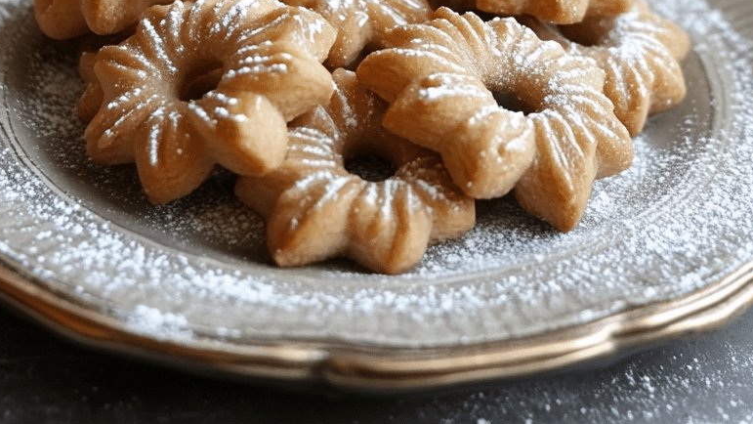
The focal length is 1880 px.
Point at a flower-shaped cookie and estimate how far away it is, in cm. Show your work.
Position in the image: (501, 111)
Opposite edges: (384, 49), (619, 171)
Span in the image = √((619 - 384)² + (171 - 49)²) = 265 px
Actual span ≈ 7.2 cm
Depth = focal length · actual span / span in the image = 1880 · 7.2 / 265 = 51.1 cm
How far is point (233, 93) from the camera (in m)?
0.504
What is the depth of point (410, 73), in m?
0.509
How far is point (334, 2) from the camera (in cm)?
53.3
